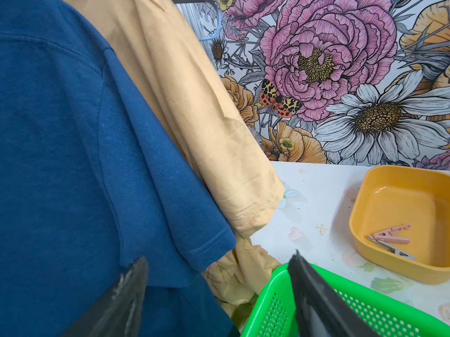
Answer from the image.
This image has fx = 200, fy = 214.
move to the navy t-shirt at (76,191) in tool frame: 5.7 inches left, then 1.1 inches down, then 3.9 inches forward
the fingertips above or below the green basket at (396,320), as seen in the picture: Above
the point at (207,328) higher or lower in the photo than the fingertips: Lower
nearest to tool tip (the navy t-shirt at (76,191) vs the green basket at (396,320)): The navy t-shirt
